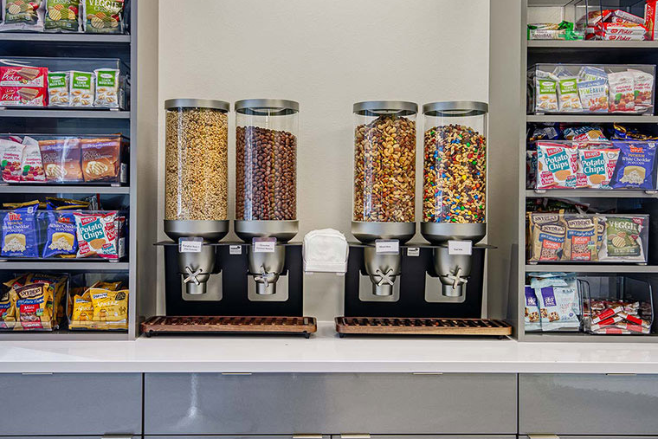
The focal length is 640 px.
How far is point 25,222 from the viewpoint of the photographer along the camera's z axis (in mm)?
1993

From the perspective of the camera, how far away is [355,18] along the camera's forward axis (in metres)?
2.36

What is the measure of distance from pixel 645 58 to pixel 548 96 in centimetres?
40

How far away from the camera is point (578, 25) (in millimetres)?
2207

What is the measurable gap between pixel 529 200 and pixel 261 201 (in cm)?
90

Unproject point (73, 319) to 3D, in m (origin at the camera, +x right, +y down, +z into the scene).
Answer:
(-0.81, 0.32, 2.01)

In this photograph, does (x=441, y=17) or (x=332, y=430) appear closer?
(x=332, y=430)

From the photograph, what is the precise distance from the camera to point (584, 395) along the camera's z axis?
1823 mm

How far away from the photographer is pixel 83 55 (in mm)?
2181

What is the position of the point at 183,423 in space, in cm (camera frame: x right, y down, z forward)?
(-40, 56, 174)

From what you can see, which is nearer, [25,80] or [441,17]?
[25,80]

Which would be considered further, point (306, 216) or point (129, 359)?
point (306, 216)

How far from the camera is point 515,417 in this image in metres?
1.80

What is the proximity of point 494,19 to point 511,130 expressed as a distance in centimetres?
48

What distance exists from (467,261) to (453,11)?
95 cm

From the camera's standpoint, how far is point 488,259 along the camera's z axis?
236 cm

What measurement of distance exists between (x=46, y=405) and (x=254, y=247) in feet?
2.44

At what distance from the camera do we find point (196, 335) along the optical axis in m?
2.02

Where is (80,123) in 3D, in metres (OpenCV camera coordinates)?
(-0.86, -0.33, 2.18)

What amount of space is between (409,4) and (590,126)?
0.79m

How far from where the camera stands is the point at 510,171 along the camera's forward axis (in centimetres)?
215
